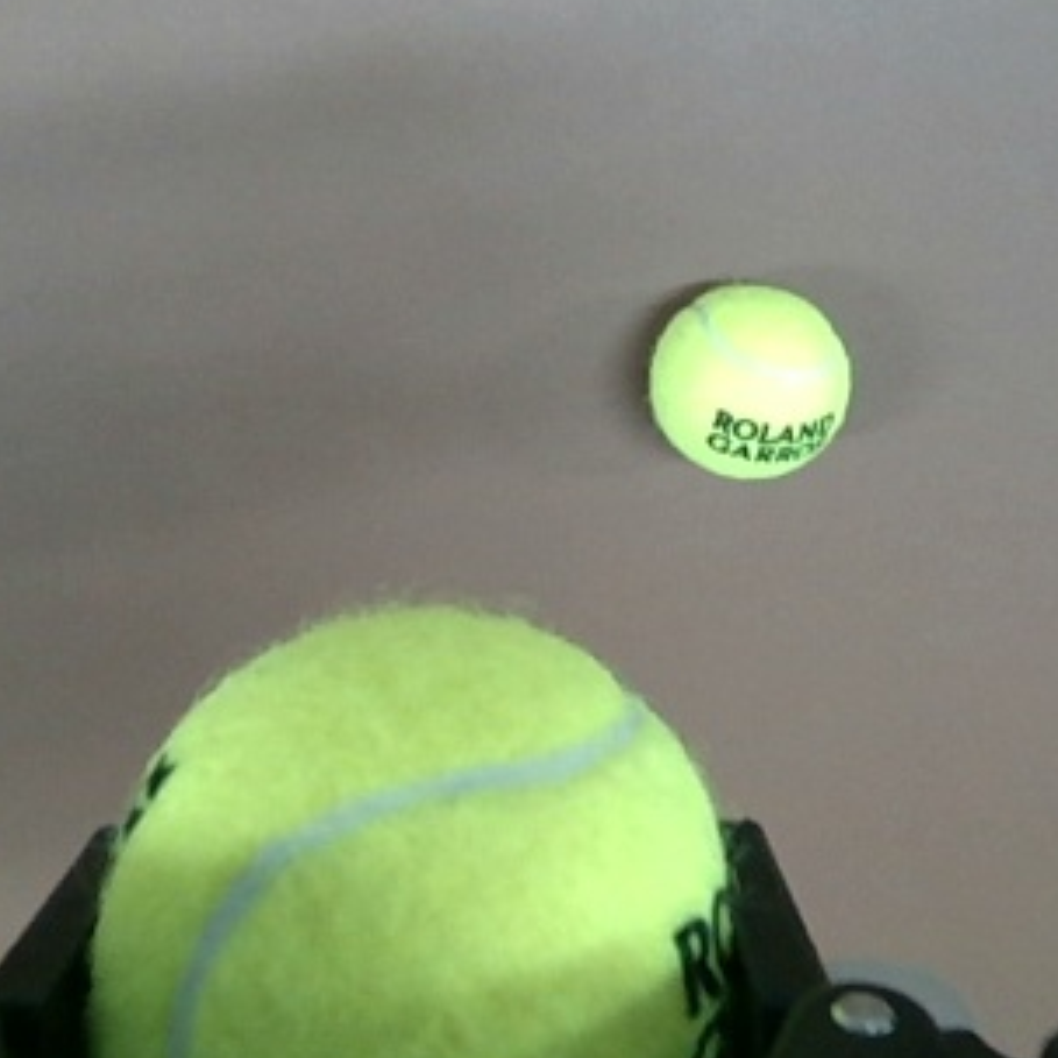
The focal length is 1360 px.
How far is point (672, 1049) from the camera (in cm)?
12.0
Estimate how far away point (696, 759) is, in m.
0.550
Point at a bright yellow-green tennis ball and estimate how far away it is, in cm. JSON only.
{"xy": [745, 368], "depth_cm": 44.0}
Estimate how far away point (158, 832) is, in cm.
13.1
